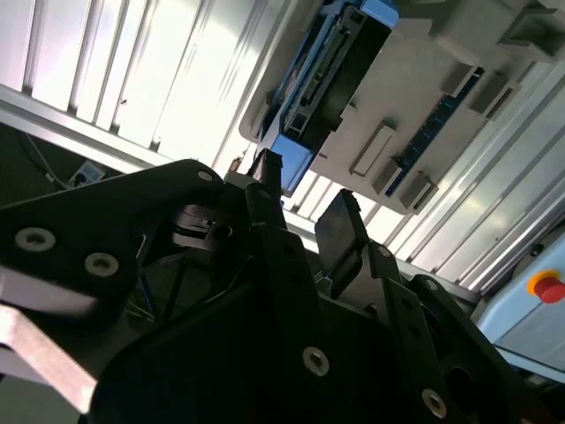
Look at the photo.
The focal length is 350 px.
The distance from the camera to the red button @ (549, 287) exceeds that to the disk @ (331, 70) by 20 cm.
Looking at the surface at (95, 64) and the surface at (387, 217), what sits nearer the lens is the surface at (95, 64).
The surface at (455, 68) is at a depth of 31 cm.
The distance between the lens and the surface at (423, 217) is 40 cm.
